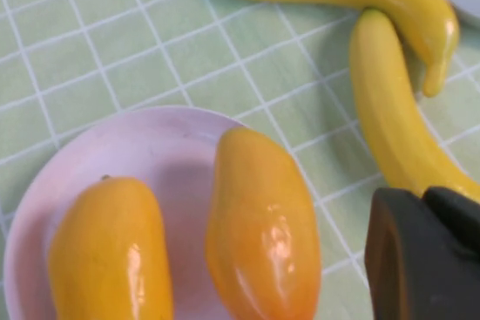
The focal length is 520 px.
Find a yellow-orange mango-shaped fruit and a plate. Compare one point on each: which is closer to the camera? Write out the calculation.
Yellow-orange mango-shaped fruit: pixel (262, 243), depth ≈ 26.0 cm
Plate: pixel (164, 146), depth ≈ 36.3 cm
Depths: 26.0 < 36.3
Closer to the camera: yellow-orange mango-shaped fruit
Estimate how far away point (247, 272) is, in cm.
25.7
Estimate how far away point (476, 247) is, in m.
0.086
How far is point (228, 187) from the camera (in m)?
0.288
